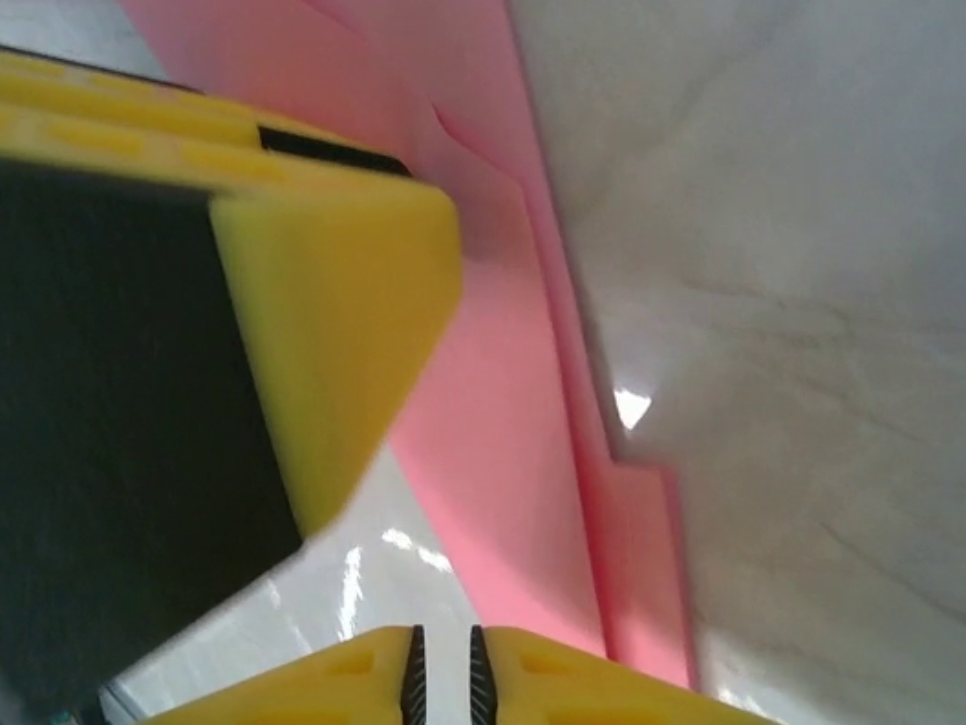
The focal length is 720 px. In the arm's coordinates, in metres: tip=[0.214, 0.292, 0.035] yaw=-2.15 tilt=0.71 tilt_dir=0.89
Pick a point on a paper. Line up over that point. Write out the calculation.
Paper: at (500, 409)
Where the gripper would land: (556, 568)
Gap right in the image ≈ -0.010 m
Gap up in the image ≈ 0.024 m
Image right, in the arm's axes = (cos(yaw), sin(yaw)) = (cos(-2.15), sin(-2.15)) = (-0.547, -0.837)
Image up, in the arm's axes = (-sin(yaw), cos(yaw)) = (0.837, -0.547)
Move = gap right * image right + gap up * image up = -0.010 * (-0.547, -0.837) + 0.024 * (0.837, -0.547) = (0.026, -0.005) m
Goal = tip + move = (0.214, 0.292) + (0.026, -0.005) = (0.240, 0.287) m
Distance to move = sqrt(0.026^2 + (-0.005)^2) = 0.026 m
Lined up to begin with (within 0.02 m)? 0.026 >= 0.02, so no
